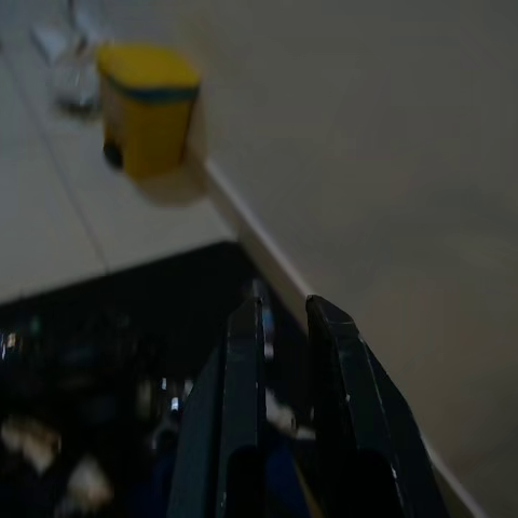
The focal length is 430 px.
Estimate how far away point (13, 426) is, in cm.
67.9
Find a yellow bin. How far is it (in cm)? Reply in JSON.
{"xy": [150, 107], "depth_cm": 105.1}
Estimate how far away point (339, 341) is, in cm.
8.8
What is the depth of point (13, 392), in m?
0.67
